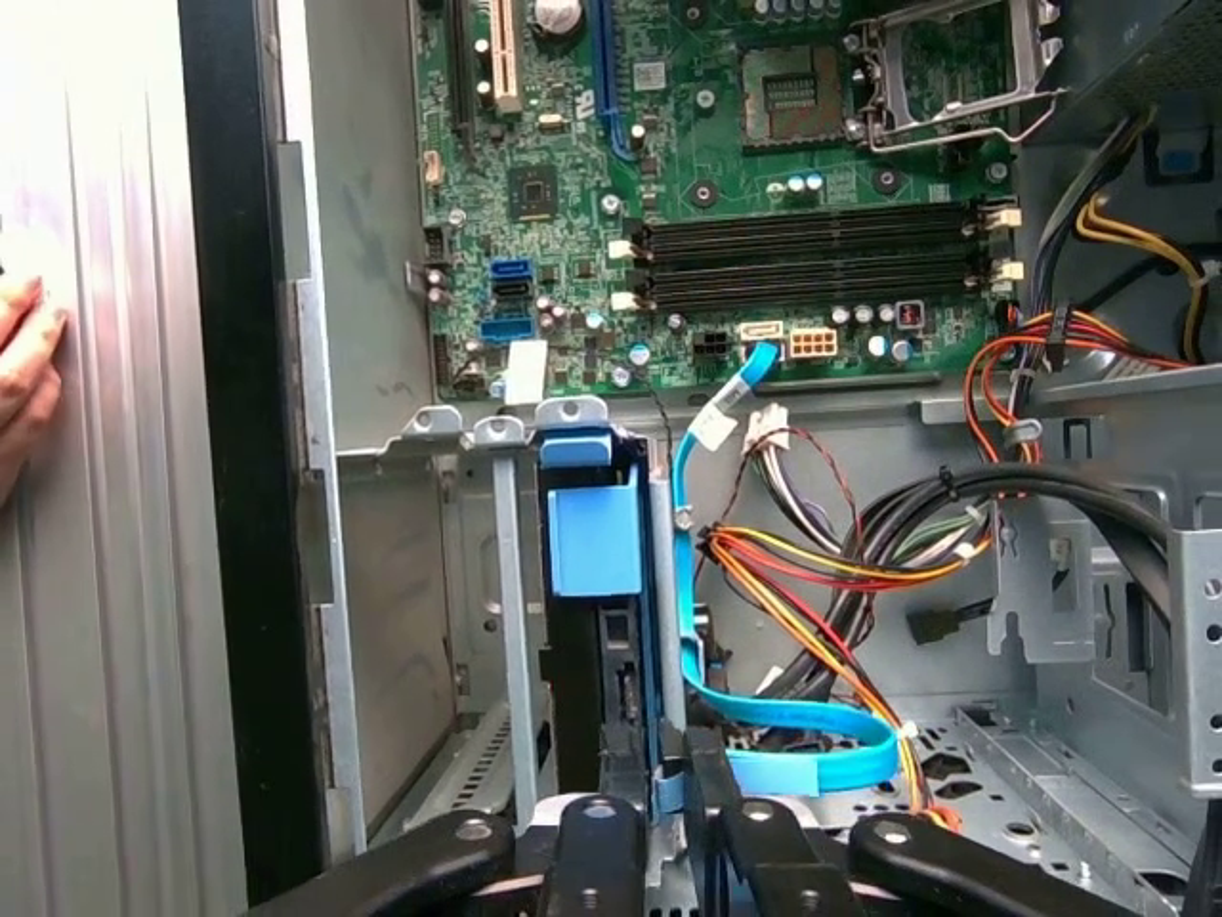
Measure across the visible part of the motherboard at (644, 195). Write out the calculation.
True size ≈ 24.5 cm
Opposite edges: (425, 199), (1009, 190)
Size in pixels = √((1009 − 425)² + (199 − 190)²) = 584 px
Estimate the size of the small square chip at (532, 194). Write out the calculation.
True size ≈ 2.3 cm
Opposite edges: (532, 167), (532, 220)
Size in pixels = 220 − 167 = 53 px
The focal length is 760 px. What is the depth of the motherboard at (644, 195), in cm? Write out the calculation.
Distance = focal length × true size / size in pixels = 760 × 24.5 / 584 = 31.9 cm
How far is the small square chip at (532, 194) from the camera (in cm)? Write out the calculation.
Distance = focal length × true size / size in pixels = 760 × 2.3 / 53 = 33.0 cm
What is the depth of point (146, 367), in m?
0.359
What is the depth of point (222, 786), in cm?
36.4
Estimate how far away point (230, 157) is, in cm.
16.9
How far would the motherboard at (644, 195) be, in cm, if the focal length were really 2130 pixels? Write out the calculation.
Distance = focal length × true size / size in pixels = 2130 × 24.5 / 584 = 89.4 cm
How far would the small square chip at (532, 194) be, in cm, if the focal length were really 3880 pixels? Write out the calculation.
Distance = focal length × true size / size in pixels = 3880 × 2.3 / 53 = 168.4 cm
